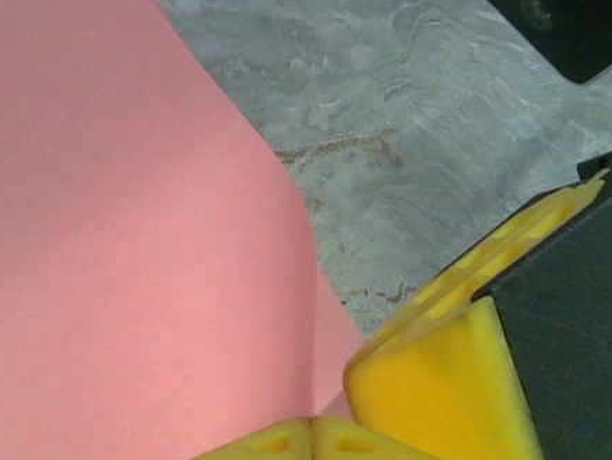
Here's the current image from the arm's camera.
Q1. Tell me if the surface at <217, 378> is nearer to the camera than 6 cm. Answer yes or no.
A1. no

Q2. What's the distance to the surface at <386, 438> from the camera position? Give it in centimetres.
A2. about 8.0 cm

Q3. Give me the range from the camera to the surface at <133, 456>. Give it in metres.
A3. about 0.122 m

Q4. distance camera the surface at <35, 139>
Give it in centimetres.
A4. about 12.5 cm

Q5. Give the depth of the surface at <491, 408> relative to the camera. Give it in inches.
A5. about 3.5 in

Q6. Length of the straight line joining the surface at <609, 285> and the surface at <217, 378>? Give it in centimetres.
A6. about 9.1 cm

